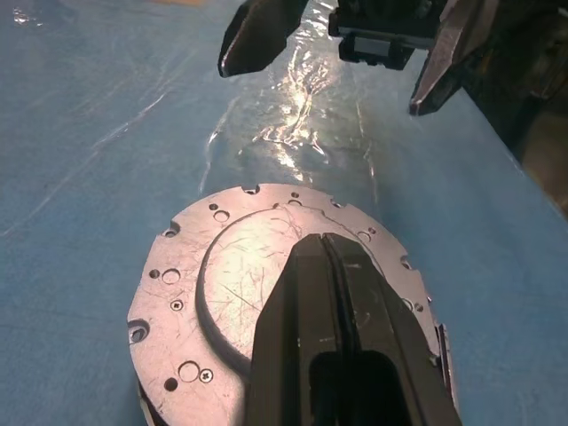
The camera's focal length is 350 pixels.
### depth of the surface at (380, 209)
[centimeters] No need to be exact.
Close to 21 centimeters.

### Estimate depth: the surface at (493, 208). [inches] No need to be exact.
Close to 9 inches.

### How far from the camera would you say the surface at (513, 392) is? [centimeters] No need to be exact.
Close to 13 centimeters.

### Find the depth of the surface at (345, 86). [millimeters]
336 millimeters.

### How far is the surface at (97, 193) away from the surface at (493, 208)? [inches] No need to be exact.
About 9 inches apart.

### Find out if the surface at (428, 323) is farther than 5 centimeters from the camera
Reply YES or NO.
YES

